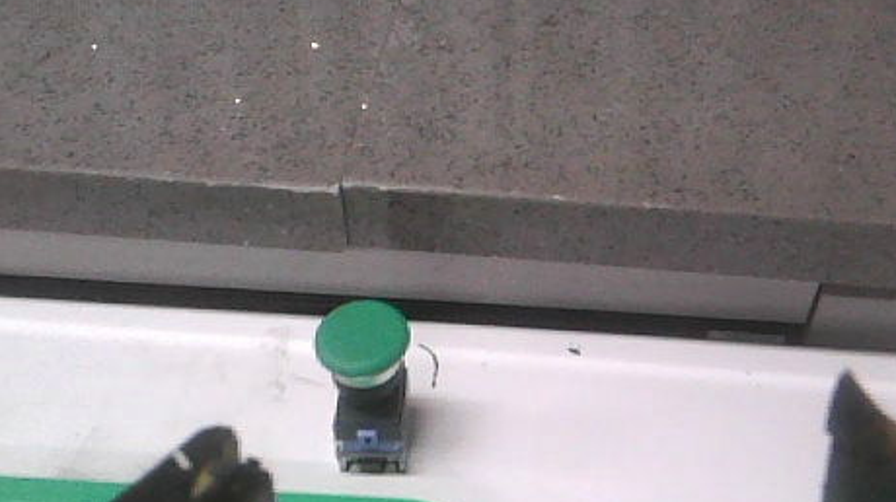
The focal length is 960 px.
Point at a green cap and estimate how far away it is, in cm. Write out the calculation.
Position in the image: (365, 335)
Endpoints: (316, 342), (408, 342)
Size in pixels = 408 - 316 = 92 px
True size ≈ 3.6 cm
Depth = focal length * true size / size in pixels = 960 * 3.6 / 92 = 37.6 cm
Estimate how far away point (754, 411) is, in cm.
45.7
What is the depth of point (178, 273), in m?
0.49
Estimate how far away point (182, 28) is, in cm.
50.8
